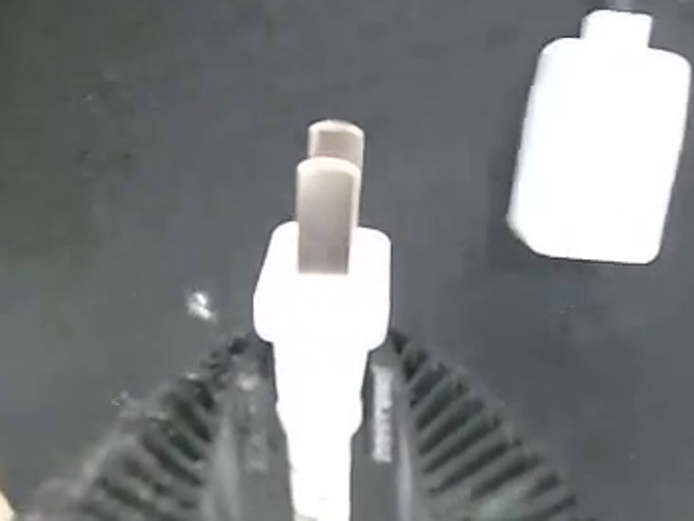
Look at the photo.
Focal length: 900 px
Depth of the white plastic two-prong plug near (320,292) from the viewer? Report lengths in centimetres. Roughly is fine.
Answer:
It's 11 cm away.
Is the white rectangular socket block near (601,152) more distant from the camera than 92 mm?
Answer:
yes
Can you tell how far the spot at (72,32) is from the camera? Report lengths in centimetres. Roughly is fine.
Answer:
Estimated at 20 cm.
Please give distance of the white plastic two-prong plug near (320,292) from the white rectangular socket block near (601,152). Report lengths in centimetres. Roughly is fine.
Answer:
Around 11 cm.
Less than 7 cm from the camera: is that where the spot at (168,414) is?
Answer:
no
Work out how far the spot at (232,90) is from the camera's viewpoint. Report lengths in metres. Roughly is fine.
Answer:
Around 0.21 m.
